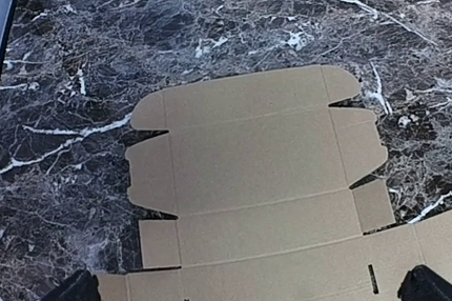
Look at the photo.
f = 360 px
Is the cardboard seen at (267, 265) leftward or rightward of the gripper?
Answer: right
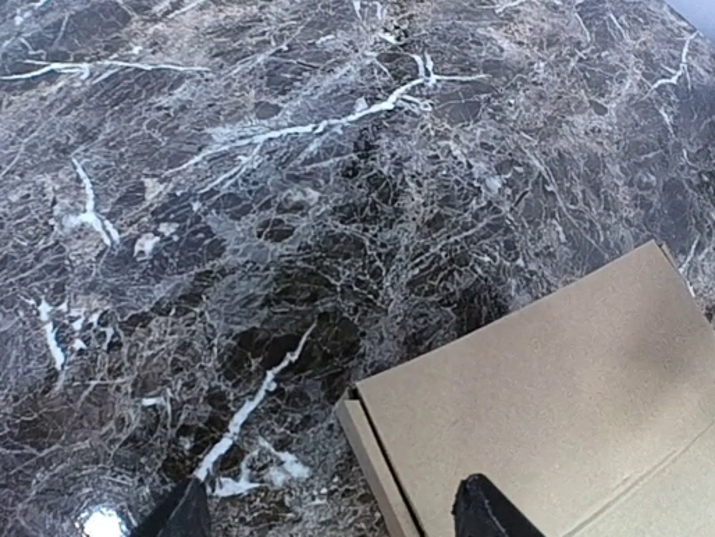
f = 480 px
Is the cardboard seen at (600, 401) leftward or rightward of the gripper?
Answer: right
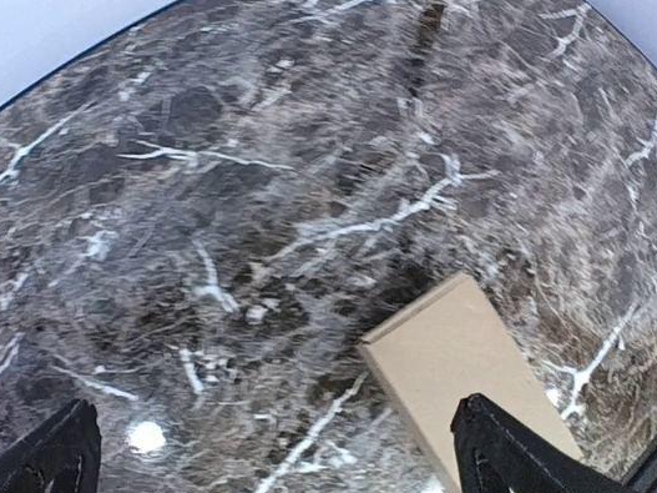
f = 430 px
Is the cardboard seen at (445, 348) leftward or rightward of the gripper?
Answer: right
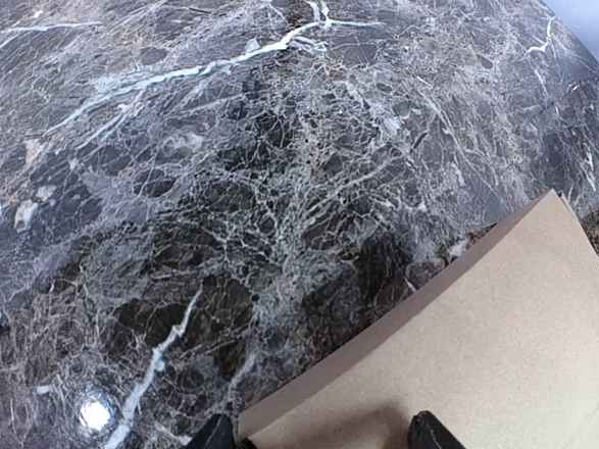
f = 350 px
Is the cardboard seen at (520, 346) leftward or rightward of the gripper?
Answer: right
